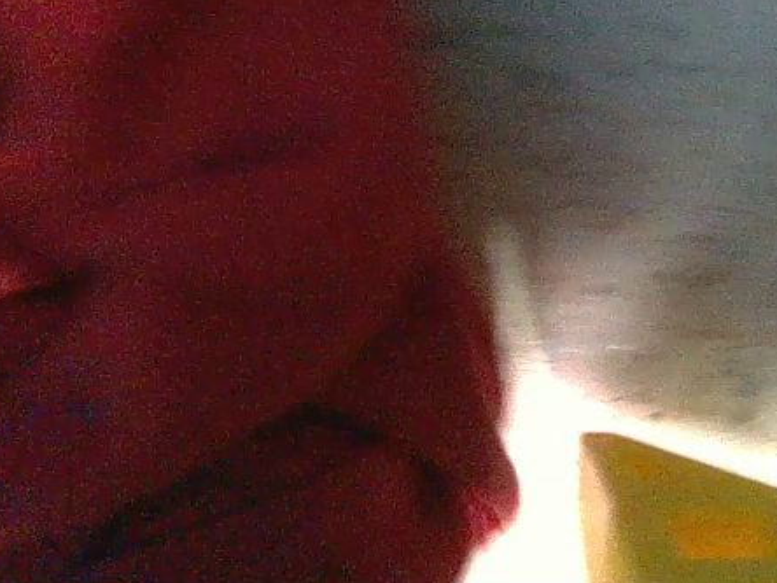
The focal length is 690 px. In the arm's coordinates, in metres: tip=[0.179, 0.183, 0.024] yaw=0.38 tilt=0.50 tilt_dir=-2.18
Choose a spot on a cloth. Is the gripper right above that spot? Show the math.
Cloth: at (210, 380)
Going straight down, the gripper lands at: (494, 468)
Error right in the image ≈ -0.024 m
Error up in the image ≈ 0.028 m
Image right, in the arm's axes = (cos(yaw), sin(yaw)) = (cos(0.38), sin(0.38)) = (0.929, 0.371)
Image up, in the arm's axes = (-sin(yaw), cos(yaw)) = (-0.371, 0.929)
Move = error right × image right + error up × image up = -0.024 × (0.929, 0.371) + 0.028 × (-0.371, 0.929) = (-0.033, 0.017) m
Target = tip + move = (0.179, 0.183) + (-0.033, 0.017) = (0.146, 0.200) m
Distance to move = √((-0.033)² + 0.017²) = 0.037 m
Lined up (within 0.02 m)? 0.037 ≥ 0.02, so no
